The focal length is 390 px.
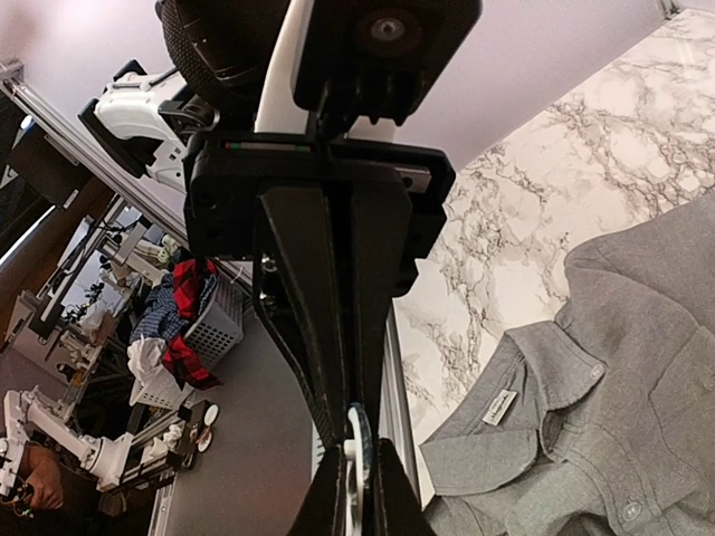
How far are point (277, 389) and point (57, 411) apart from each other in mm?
2582

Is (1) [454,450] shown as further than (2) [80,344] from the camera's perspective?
No

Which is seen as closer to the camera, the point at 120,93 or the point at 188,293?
the point at 120,93

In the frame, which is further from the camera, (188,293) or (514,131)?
(188,293)

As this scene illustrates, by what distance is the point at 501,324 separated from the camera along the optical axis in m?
0.353

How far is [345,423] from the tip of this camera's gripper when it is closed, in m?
0.010

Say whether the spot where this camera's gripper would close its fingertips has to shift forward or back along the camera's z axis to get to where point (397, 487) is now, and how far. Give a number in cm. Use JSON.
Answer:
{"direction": "back", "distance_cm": 2.3}

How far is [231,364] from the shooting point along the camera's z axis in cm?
71.6

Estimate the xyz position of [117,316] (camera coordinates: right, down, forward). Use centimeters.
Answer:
(-208.7, 46.3, 304.7)

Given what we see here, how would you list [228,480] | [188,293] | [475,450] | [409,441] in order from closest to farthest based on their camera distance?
[475,450] → [409,441] → [228,480] → [188,293]

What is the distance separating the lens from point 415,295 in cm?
47.4

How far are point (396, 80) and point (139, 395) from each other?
2.683 feet

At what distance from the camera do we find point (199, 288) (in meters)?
0.670

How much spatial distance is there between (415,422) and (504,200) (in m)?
0.292

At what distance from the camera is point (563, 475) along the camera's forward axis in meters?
0.154

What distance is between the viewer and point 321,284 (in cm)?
10.8

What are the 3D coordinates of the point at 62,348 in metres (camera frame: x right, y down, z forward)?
(-2.379, 0.694, 2.541)

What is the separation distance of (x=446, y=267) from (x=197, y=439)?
519 millimetres

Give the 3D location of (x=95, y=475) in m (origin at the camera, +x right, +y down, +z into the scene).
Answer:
(-0.629, 0.521, 0.717)

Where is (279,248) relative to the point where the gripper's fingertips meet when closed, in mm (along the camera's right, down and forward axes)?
(-21, -57, 16)

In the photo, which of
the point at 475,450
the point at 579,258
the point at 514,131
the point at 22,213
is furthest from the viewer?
the point at 22,213

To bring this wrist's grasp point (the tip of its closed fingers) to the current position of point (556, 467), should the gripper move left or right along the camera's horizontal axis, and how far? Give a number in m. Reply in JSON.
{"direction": "right", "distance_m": 0.108}

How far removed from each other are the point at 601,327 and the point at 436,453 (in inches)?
6.16

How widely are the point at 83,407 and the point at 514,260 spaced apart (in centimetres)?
331.7

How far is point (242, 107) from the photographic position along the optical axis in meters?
0.190

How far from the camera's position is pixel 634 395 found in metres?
0.162

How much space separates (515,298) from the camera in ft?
1.178
